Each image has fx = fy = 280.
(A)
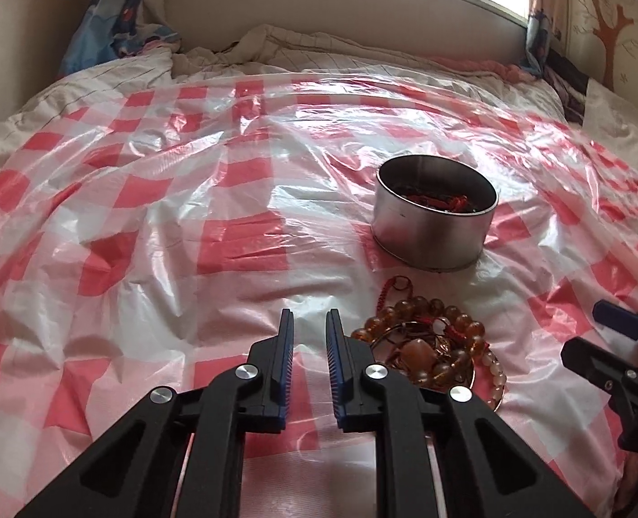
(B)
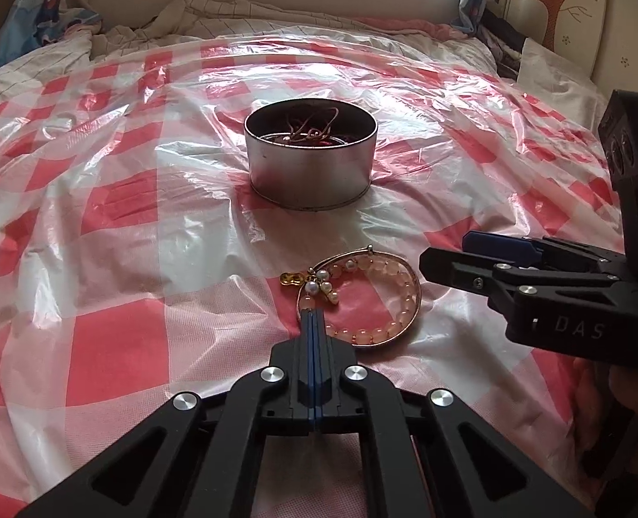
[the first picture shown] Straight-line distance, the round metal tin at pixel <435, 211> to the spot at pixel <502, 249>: 9.4 cm.
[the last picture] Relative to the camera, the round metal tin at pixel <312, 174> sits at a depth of 16.8 cm.
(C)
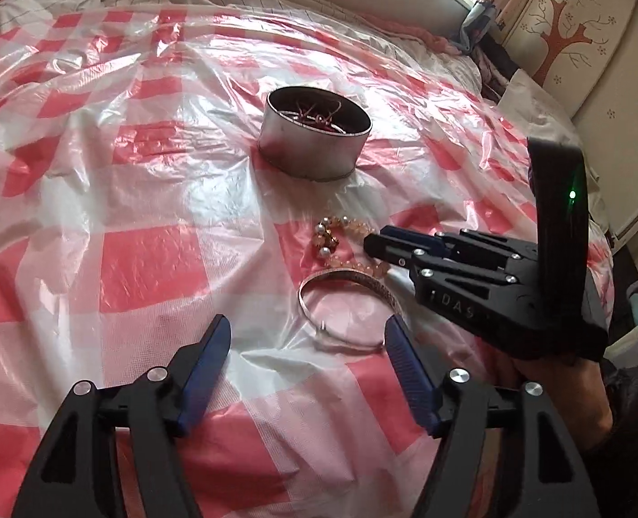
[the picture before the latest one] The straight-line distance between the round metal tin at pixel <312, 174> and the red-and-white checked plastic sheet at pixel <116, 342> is 14.5 cm.
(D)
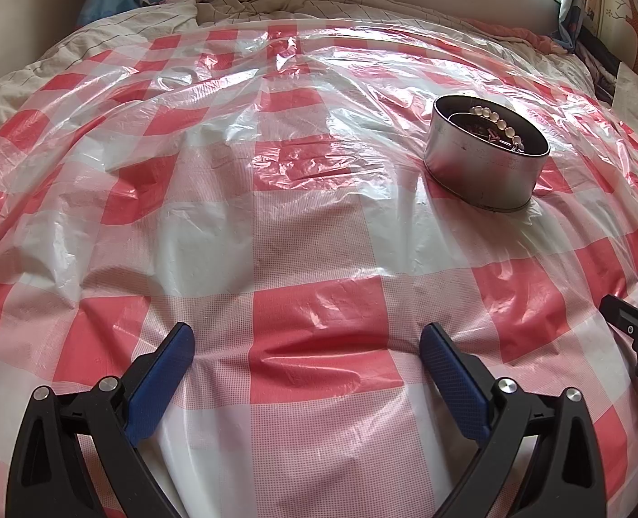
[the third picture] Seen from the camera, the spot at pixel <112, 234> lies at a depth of 12.9 cm.
